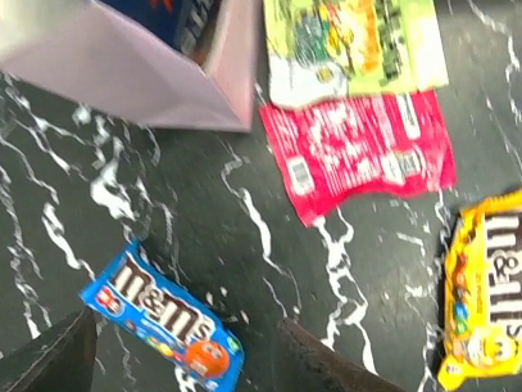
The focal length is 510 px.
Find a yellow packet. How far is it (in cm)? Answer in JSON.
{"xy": [494, 296], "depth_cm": 30.2}
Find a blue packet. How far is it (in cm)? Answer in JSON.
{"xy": [132, 296], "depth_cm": 35.1}
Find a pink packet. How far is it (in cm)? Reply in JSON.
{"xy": [340, 149], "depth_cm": 32.2}
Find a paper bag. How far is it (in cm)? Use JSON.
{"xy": [49, 34], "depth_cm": 15.3}
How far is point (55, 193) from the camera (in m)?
0.38
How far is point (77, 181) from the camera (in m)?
0.38
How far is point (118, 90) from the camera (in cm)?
22.7
